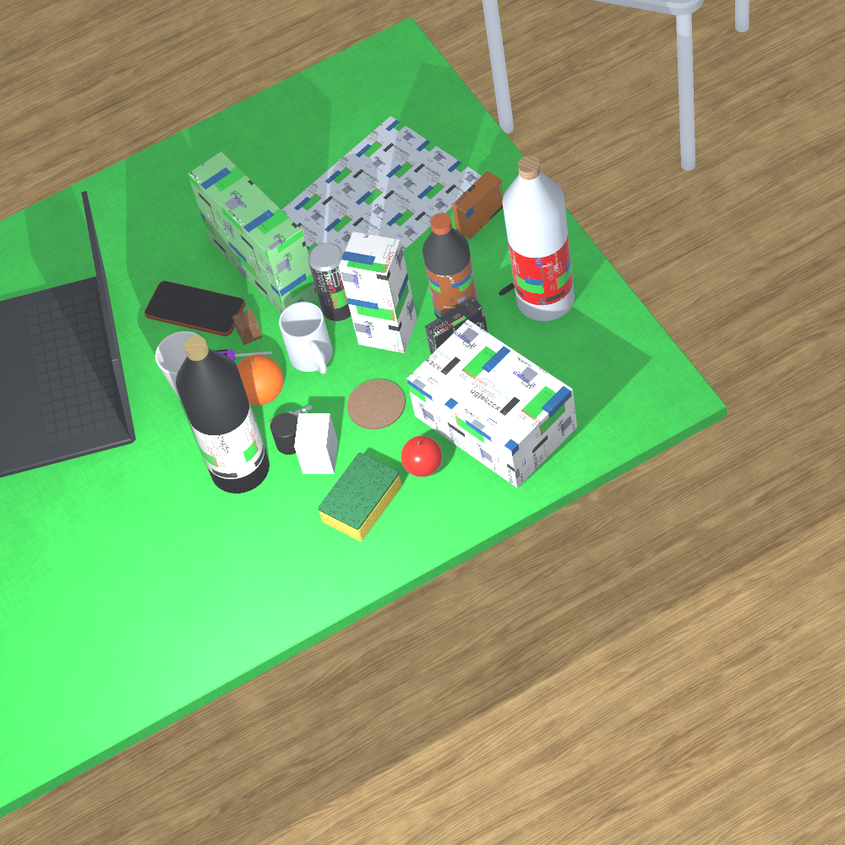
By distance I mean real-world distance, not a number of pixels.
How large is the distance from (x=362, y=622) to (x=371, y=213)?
2.539ft

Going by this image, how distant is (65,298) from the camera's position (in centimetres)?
332.1

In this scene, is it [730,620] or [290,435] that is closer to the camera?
[290,435]

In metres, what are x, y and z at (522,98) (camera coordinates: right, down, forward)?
(0.204, -0.661, 4.351)

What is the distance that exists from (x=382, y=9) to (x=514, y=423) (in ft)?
5.90

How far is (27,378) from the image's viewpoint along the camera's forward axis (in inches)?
127.79

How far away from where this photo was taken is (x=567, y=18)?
4459mm

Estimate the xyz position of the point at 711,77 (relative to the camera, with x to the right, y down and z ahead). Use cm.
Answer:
(58.4, -69.9, 432.0)

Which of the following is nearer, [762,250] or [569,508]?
[569,508]

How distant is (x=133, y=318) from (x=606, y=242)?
1164 mm

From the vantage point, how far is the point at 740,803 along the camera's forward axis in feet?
11.35

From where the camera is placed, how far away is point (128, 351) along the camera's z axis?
3.27m

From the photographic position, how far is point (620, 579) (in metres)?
3.71

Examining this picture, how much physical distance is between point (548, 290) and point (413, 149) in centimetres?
42.1

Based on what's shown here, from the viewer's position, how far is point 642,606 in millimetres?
3678

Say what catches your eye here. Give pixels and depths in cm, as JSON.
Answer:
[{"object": "phone", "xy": [194, 308], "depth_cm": 328.5}, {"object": "mug", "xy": [306, 337], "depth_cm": 313.1}]

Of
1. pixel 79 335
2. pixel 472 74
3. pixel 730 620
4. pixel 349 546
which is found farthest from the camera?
pixel 472 74

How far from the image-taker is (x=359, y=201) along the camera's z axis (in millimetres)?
3373
